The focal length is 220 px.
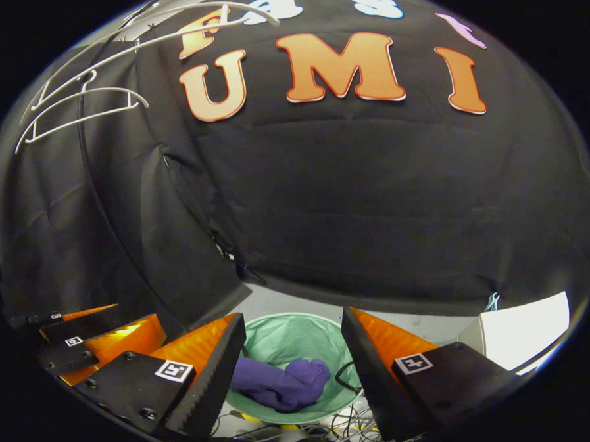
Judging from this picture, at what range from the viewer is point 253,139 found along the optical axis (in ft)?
2.320

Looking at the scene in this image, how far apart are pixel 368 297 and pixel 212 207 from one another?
3.013ft

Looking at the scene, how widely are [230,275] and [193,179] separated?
65.6cm

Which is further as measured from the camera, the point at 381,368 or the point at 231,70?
the point at 231,70

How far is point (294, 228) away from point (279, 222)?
0.228 ft

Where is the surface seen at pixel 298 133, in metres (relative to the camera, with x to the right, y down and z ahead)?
(0.014, -0.336, 0.657)

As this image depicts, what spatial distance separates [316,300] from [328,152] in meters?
0.794

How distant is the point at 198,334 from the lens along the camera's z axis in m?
0.099

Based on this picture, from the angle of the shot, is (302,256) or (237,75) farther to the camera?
(302,256)

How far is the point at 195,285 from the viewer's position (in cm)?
94.9

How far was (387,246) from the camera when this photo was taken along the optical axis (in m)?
0.770

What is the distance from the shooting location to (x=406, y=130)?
0.555 meters

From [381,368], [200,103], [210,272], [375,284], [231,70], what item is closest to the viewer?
[381,368]

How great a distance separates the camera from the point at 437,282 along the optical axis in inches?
30.65

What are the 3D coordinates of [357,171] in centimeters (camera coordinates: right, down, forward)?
(21.1, -18.9, 67.1)

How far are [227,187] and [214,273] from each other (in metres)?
0.552

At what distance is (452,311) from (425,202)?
0.658 meters

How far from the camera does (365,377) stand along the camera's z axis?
7.4 centimetres

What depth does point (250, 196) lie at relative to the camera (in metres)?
0.832

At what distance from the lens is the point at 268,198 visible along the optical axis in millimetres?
817

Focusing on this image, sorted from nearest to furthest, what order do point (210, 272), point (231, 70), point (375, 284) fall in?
point (231, 70) < point (375, 284) < point (210, 272)

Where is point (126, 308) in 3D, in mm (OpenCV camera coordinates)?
(-767, 451, 653)

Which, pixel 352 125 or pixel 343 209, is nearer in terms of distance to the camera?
pixel 352 125
